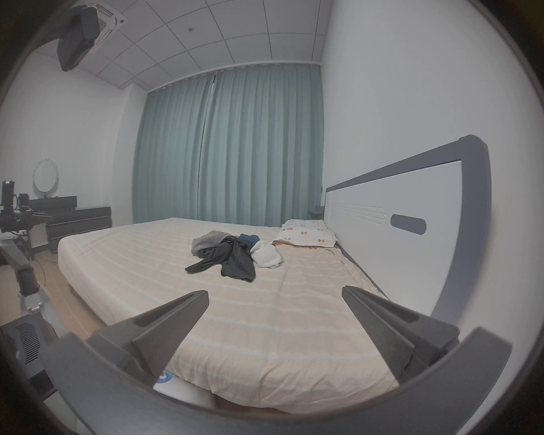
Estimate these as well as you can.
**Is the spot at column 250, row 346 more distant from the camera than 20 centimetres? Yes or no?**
Yes.

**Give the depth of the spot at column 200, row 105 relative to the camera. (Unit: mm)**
1807 millimetres or so.

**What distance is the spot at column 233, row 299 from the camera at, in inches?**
16.1 inches or so.

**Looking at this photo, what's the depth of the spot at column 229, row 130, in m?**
1.829 metres.

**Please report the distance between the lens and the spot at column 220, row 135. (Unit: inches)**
Maybe 72.8 inches.

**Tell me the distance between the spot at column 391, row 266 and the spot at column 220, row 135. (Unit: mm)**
Just about 2259 millimetres.

